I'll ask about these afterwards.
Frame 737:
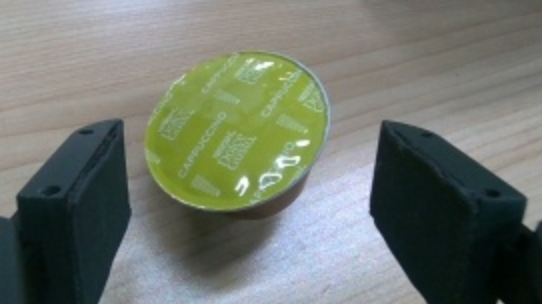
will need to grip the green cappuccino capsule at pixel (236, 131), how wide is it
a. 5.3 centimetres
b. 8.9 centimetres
a
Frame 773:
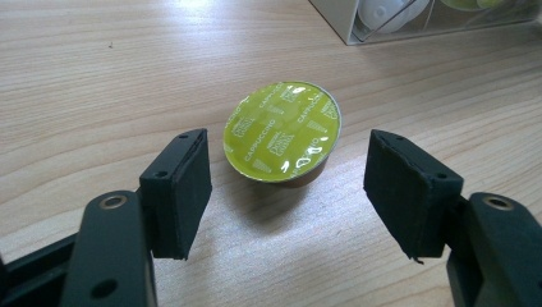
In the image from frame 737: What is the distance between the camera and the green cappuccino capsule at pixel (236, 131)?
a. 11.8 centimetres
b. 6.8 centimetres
a
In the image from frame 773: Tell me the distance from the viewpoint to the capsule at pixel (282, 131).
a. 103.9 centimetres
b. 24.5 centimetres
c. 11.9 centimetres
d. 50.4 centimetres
c
